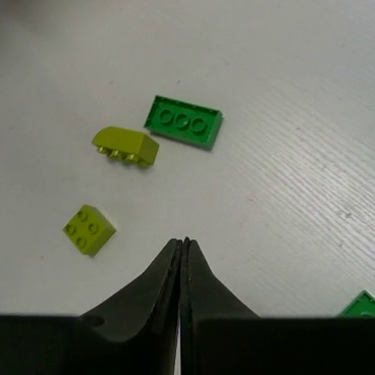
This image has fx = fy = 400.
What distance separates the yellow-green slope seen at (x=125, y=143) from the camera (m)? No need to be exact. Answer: That's 0.33 meters.
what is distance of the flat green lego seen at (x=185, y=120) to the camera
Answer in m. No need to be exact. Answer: The camera is 0.35 meters from the flat green lego seen at (x=185, y=120).
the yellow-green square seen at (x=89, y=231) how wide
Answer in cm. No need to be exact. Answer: Around 4 centimeters, I'd say.
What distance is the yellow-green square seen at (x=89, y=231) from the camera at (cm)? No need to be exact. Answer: Depth: 34 centimeters.
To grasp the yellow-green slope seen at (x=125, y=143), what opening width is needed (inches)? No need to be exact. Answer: That'd be about 1 inch.
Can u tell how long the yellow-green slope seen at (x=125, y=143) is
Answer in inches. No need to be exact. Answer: Somewhere around 2 inches.
